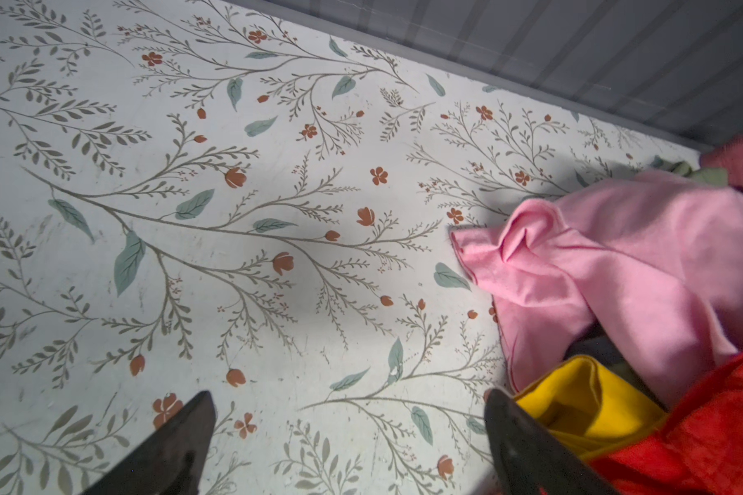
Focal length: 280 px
Is the yellow garment at pixel (574, 407) most distant from the left or right edge of the photo? left
For the slowest grab of the light pink garment at pixel (617, 265), should the gripper parked at the left or right edge of the picture be used? left
